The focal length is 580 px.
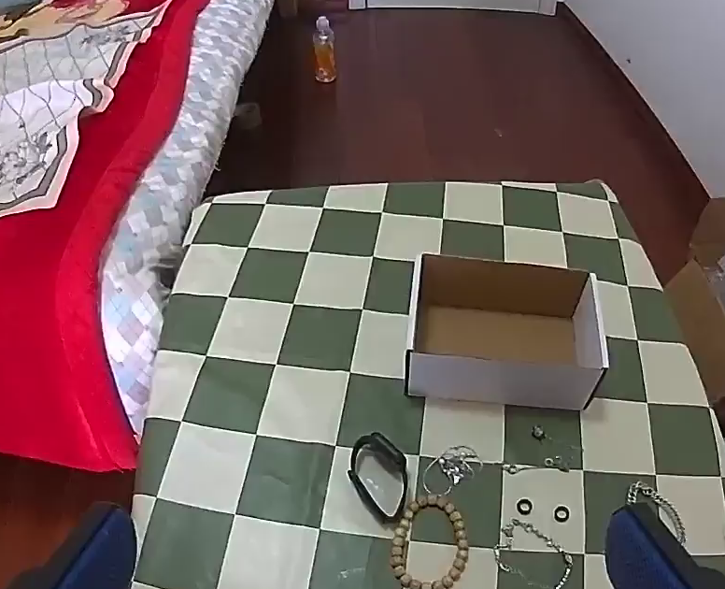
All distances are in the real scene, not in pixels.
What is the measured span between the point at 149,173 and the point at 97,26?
720mm

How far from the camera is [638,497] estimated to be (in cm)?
46.3

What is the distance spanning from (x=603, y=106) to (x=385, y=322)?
1610mm

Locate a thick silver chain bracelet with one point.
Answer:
(658,501)

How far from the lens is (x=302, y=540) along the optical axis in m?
0.453

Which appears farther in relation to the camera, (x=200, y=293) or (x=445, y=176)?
(x=445, y=176)

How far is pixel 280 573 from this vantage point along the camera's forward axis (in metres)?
0.433

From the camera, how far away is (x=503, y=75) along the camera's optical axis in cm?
193.6

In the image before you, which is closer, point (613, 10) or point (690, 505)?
point (690, 505)

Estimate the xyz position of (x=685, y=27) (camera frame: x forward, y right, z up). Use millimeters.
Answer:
(1356, 934, 801)

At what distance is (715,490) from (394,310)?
38.7 cm

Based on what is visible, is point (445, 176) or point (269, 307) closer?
point (269, 307)

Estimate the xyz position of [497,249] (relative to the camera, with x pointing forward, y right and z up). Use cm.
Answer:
(67.9, 16.3, 5.6)

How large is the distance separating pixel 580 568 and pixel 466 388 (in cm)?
19.7

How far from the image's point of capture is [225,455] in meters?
0.508

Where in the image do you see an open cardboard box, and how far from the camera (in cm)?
[504,340], 58.7 cm

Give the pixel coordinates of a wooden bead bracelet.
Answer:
[430, 542]

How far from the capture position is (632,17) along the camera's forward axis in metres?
1.678

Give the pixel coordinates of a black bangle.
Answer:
[378, 475]

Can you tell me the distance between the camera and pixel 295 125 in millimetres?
1710

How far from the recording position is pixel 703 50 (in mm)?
1284

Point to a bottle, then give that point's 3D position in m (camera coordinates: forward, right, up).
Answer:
(323, 50), at (1.822, -0.132, 0.831)

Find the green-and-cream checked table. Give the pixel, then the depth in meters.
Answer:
[271, 377], 0.566 meters
